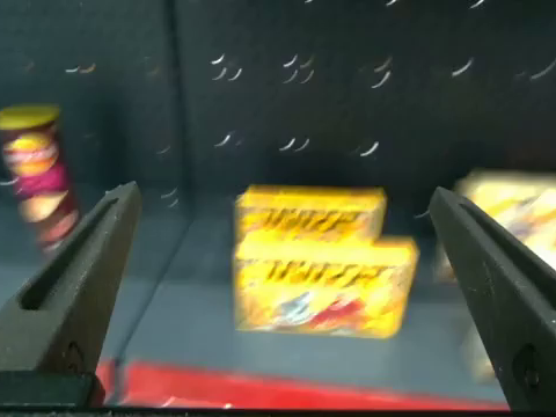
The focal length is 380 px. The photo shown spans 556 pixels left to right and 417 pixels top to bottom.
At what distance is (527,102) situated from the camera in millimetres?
472

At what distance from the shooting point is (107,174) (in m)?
0.608

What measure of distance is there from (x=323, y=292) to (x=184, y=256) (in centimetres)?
21.8

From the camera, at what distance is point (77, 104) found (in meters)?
0.552

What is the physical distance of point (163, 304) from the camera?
0.445 meters

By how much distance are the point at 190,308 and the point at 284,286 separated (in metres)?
0.123

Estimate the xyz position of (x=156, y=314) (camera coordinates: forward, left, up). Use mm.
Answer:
(433, 140, -122)

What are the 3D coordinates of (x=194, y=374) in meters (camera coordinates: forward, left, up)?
(0.376, 0.084, -0.165)

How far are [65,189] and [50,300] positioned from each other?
1.551ft

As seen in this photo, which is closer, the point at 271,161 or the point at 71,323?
the point at 71,323

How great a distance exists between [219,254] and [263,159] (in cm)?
15.1

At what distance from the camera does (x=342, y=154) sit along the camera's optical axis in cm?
53.6

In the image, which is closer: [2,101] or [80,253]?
[80,253]

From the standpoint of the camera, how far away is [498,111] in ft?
1.582

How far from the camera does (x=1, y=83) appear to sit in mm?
556

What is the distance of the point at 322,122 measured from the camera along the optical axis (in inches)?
20.35

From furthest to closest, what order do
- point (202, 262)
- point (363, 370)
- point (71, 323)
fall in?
point (202, 262) → point (363, 370) → point (71, 323)

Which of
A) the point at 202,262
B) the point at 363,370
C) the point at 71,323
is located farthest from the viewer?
the point at 202,262

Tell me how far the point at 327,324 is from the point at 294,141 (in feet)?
0.830

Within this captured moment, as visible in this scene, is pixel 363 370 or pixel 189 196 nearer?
pixel 363 370

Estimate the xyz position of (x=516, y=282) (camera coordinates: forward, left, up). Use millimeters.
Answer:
(87, -53, -16)

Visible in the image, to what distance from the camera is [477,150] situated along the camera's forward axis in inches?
20.05

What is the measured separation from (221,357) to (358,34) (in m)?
0.398
